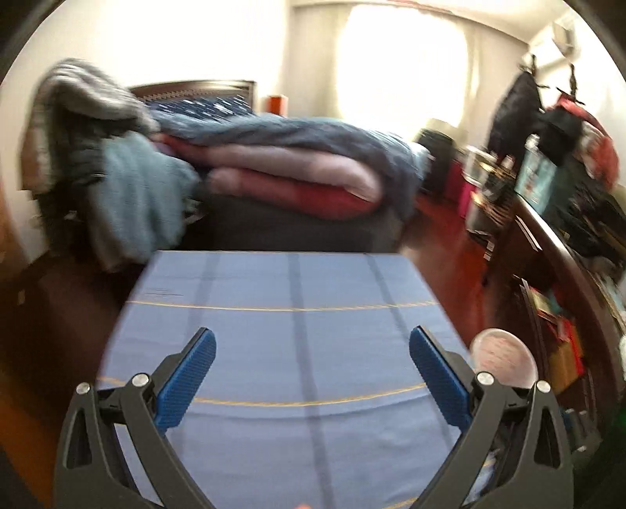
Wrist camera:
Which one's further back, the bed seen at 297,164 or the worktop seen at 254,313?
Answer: The more distant is the bed.
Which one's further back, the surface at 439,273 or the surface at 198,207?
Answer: The more distant is the surface at 439,273.
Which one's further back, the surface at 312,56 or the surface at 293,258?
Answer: The more distant is the surface at 312,56.
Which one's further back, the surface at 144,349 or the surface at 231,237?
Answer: The more distant is the surface at 231,237.
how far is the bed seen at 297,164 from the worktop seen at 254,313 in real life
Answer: I'd say 16.0 inches.
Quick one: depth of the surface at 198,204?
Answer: 31.0 inches, roughly.
